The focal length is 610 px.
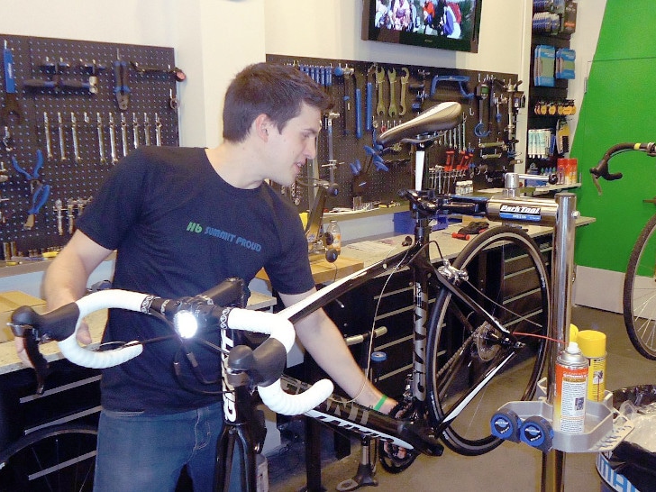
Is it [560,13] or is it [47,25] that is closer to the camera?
[47,25]

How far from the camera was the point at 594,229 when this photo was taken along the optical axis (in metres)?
4.89

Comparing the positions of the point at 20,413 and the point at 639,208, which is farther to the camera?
the point at 639,208

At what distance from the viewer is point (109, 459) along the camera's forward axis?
1445 mm

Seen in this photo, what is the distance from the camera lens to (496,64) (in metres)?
4.34

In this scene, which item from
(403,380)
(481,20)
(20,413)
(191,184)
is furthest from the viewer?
(481,20)

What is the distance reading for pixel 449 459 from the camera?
2.79m

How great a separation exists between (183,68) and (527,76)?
283cm

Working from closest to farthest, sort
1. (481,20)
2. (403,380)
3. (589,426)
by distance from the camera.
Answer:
(589,426)
(403,380)
(481,20)

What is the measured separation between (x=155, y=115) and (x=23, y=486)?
60.5 inches

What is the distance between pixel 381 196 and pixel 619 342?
6.77ft

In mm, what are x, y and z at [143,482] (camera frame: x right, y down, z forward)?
(-416, 537, 1414)

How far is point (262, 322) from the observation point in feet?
2.91

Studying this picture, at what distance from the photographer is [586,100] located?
484cm

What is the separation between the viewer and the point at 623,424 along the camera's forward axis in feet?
3.85

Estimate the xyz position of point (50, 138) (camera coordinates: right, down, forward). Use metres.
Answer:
(-1.08, -0.42, 2.45)

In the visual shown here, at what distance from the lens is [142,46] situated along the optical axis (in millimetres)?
2675

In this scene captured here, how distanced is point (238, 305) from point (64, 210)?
5.69ft

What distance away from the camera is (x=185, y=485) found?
2.22 metres

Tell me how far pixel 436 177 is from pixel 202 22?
1837 millimetres

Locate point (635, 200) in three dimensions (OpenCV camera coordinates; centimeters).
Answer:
(238, -35, 460)

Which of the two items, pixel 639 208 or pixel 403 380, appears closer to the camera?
pixel 403 380

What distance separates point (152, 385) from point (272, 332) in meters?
0.67
